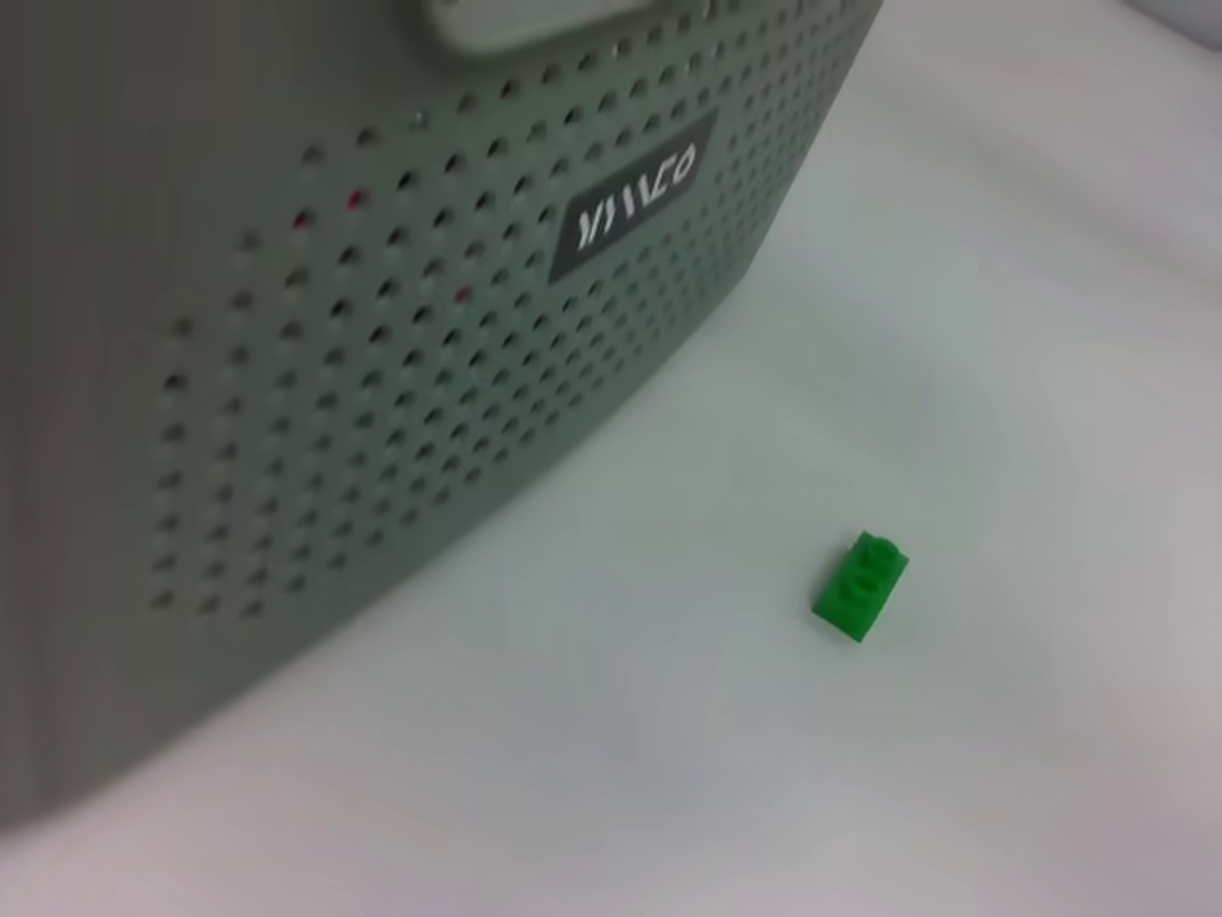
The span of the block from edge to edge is 0.016 m.
